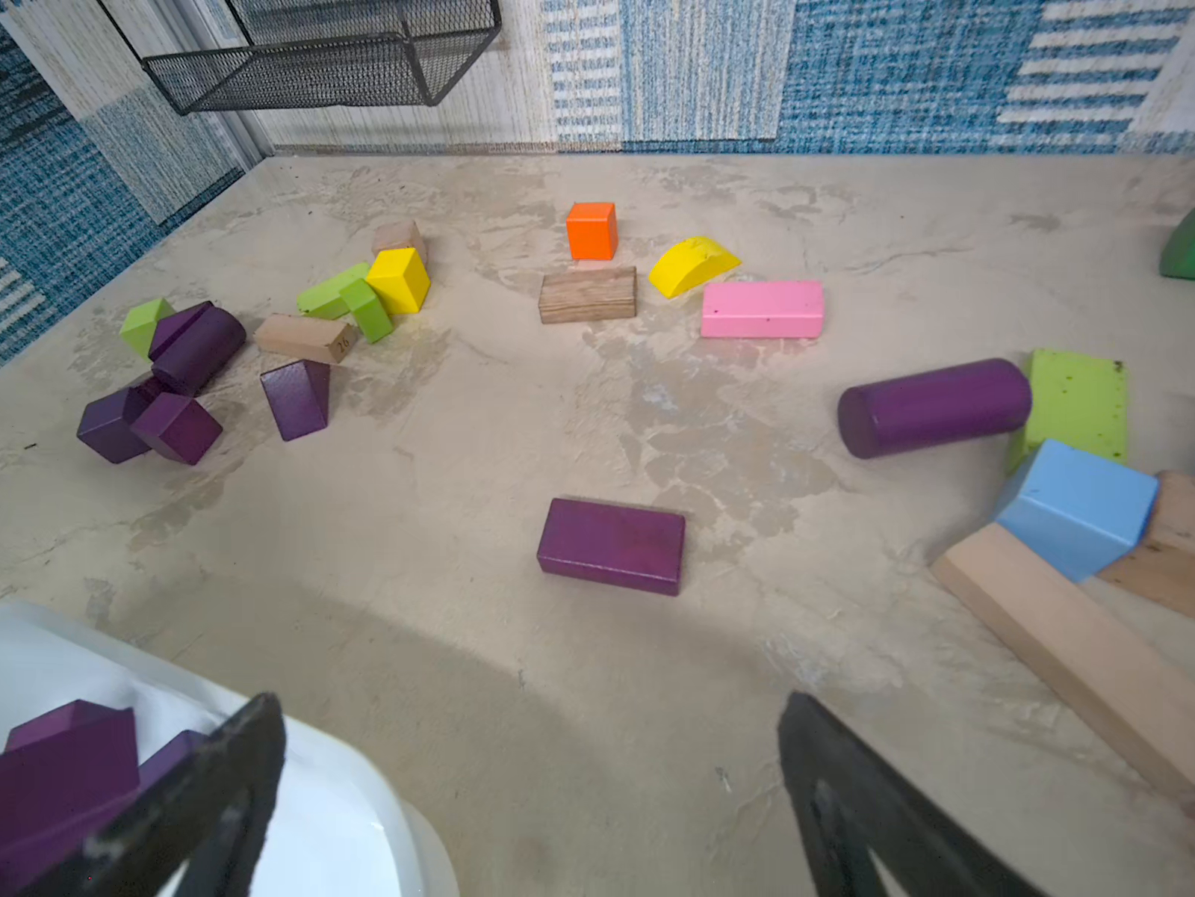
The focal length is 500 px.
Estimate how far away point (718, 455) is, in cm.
24.3
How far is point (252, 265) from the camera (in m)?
0.462
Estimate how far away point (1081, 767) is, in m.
0.154
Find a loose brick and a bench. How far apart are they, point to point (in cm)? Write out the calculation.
Loose brick: at (612, 544), depth ~ 21.2 cm
Bench: at (446, 620), depth ~ 22.4 cm
Difference across the image ~ 7.9 cm
Depth difference = 22.4 - 21.2 = 1.2 cm
Straight-line distance = sqrt(difference across the image**2 + depth difference**2) = sqrt(7.9**2 + 1.2**2) = 8.0 cm
